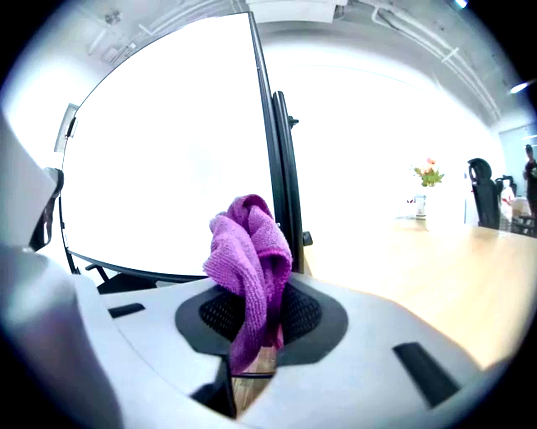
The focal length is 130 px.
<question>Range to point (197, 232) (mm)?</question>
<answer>About 197 millimeters.</answer>
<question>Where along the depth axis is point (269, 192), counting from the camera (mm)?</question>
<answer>About 191 millimeters.</answer>
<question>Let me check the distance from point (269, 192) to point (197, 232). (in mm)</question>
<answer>About 138 millimeters.</answer>
